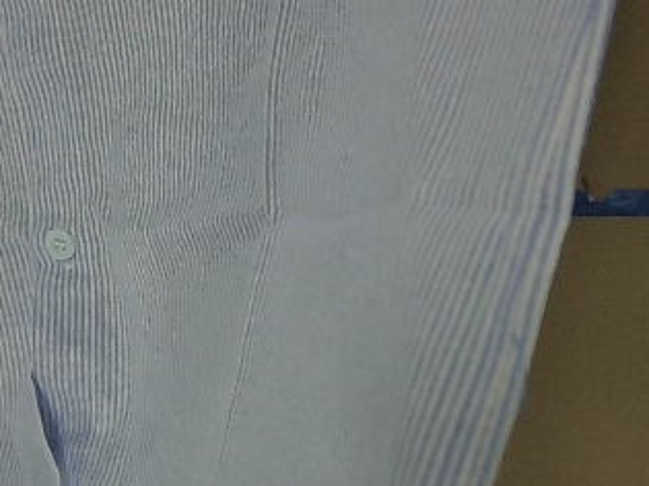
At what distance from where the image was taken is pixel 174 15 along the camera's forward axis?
32.1cm

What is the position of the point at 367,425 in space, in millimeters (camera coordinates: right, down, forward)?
(11, 45, 237)

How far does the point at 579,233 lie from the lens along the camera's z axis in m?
0.33

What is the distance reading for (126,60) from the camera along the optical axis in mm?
328

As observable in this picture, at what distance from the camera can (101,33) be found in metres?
0.33

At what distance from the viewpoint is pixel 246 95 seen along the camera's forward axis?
0.32 metres

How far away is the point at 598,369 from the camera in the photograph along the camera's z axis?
1.158 feet

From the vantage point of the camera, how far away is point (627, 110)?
0.31m

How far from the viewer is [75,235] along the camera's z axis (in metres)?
0.34

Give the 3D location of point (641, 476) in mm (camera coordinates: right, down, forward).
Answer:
(120, 88, 368)

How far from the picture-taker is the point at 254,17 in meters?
0.32
